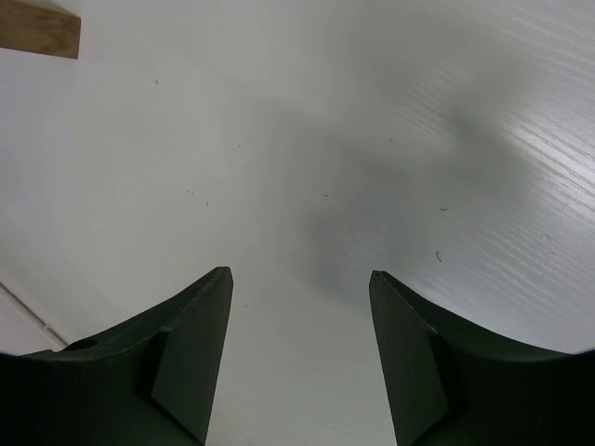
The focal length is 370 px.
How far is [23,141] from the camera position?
1.083 ft

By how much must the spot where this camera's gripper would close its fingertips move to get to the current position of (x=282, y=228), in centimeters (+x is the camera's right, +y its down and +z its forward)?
(-1.2, -2.1, 9.5)

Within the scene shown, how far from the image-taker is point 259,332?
277mm

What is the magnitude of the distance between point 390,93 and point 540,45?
0.225ft

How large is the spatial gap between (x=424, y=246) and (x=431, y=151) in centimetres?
5.3

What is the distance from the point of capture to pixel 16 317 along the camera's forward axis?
410mm

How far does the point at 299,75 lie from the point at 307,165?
52 mm

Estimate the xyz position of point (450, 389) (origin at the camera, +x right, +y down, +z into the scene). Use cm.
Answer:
(2.8, 3.1, 7.0)

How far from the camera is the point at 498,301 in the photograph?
7.87 inches

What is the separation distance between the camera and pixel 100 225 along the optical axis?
1.042 feet

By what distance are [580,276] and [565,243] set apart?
18mm

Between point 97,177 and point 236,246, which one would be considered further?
point 97,177

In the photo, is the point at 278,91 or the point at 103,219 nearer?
the point at 278,91

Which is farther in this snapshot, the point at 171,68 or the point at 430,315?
the point at 171,68

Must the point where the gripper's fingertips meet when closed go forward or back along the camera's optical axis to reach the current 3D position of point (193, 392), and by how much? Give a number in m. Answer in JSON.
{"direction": "back", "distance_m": 0.047}

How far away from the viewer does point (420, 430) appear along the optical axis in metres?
0.088

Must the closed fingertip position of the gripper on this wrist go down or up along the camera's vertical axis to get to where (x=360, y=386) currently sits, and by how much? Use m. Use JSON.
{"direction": "down", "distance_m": 0.089}

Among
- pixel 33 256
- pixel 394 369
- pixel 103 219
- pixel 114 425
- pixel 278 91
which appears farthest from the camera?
pixel 33 256

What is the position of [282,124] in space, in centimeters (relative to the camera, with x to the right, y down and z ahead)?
(-1.4, -6.3, 22.4)

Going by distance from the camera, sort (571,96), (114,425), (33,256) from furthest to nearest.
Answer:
(33,256) → (571,96) → (114,425)

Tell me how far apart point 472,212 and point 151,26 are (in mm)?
236

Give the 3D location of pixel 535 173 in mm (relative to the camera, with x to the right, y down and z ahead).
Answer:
(113, -27, 177)

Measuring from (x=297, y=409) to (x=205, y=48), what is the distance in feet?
0.874

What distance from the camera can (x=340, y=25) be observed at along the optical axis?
195mm

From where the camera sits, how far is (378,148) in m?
0.204

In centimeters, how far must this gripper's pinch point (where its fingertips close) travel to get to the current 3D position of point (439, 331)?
7.3

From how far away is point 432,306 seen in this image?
0.103 meters
